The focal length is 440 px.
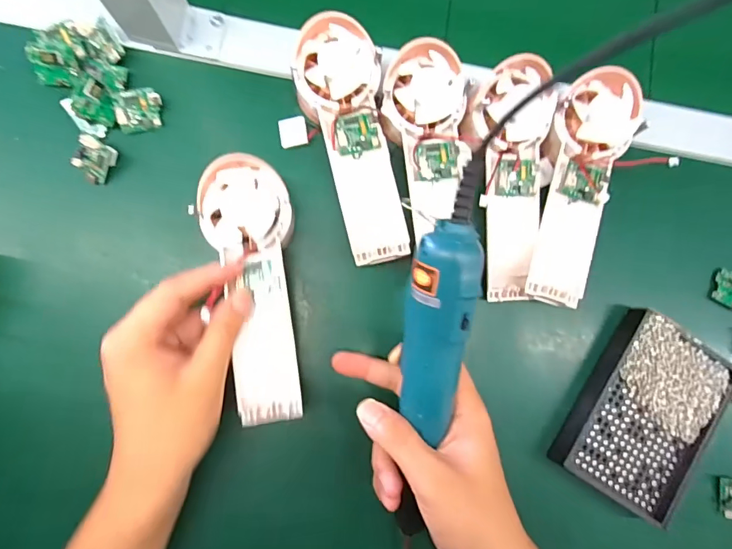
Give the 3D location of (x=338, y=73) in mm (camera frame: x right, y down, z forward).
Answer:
(-20, -145, 317)

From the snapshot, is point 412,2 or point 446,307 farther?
point 412,2

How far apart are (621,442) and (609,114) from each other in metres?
0.250

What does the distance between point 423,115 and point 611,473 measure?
304mm

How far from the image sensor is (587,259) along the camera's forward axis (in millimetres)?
330

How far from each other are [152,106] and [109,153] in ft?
0.159

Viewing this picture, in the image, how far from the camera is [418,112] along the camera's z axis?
0.323 meters

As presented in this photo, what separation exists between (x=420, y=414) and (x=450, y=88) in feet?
0.742

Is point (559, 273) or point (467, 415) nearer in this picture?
point (467, 415)

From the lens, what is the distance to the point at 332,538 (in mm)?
337

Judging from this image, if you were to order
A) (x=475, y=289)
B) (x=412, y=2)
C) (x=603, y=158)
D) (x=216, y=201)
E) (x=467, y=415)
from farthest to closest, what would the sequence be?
1. (x=412, y=2)
2. (x=603, y=158)
3. (x=216, y=201)
4. (x=467, y=415)
5. (x=475, y=289)

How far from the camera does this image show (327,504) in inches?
13.53

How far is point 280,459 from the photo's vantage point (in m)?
0.349

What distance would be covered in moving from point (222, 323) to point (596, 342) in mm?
295

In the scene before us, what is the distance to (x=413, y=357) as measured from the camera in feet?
0.871

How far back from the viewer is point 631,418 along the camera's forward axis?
34.4 cm

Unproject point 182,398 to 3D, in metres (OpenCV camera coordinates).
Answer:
(-0.108, 0.072, 0.263)

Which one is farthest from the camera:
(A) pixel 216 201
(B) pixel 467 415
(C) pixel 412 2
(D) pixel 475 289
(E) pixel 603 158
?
(C) pixel 412 2

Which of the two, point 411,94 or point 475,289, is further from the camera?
point 411,94

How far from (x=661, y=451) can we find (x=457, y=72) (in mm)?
326

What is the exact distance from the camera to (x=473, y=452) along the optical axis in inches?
10.27

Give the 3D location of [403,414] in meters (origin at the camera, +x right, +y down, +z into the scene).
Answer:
(0.023, 0.086, 0.275)

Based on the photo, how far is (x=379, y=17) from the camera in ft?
2.249
